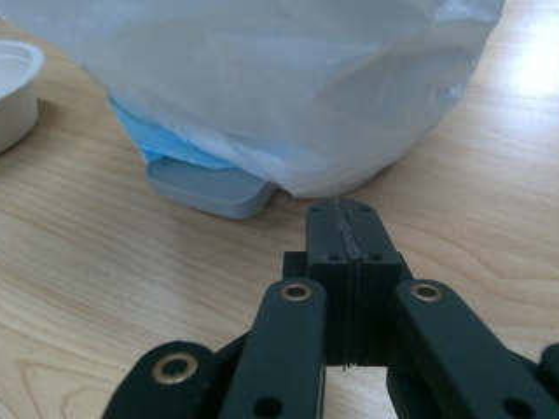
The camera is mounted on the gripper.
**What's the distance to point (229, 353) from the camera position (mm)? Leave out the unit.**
64

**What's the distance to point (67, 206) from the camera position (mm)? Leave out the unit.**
237

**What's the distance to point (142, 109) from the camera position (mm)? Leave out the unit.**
184

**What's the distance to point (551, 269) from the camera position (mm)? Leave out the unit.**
163

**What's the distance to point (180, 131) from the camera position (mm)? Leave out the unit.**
185

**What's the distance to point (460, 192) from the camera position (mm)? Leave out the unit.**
200

